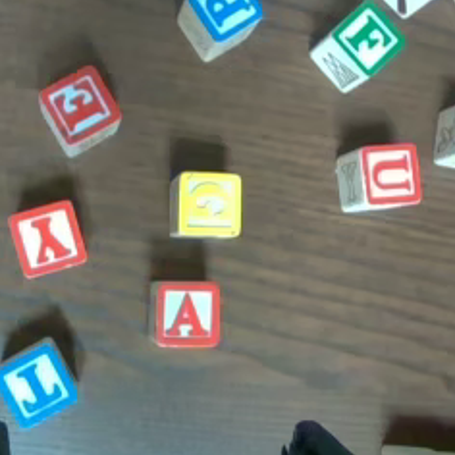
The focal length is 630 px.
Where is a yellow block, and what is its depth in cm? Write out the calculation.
Location: (205, 189)
Edge pixels: (173, 203), (239, 206)
Span in pixels = sqrt((239 - 173)**2 + (206 - 203)**2) = 66 px
Real span ~ 3.2 cm
Depth = focal length * real span / span in pixels = 630 * 3.2 / 66 = 30.5 cm
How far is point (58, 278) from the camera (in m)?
0.32
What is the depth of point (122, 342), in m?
0.32
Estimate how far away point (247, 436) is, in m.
0.33
